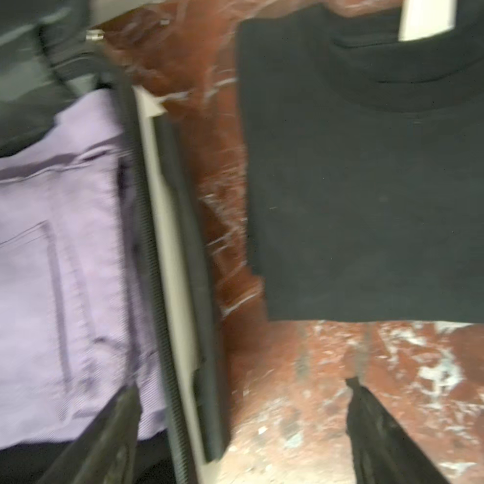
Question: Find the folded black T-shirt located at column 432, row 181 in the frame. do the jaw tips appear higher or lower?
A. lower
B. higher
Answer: A

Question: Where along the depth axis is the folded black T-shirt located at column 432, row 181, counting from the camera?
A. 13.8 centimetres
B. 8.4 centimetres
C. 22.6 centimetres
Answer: C

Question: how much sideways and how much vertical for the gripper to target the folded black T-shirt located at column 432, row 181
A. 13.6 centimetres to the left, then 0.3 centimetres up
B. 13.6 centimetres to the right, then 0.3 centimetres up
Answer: B

